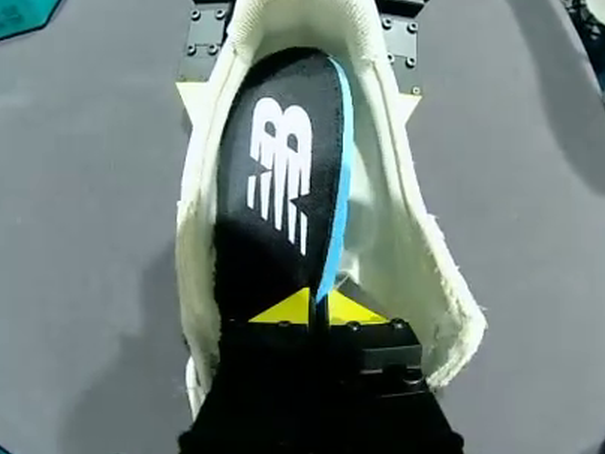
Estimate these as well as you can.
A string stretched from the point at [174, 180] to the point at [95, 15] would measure 179 mm.
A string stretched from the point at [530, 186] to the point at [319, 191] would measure 192 mm.
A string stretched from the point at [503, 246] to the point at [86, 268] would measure 276 mm.
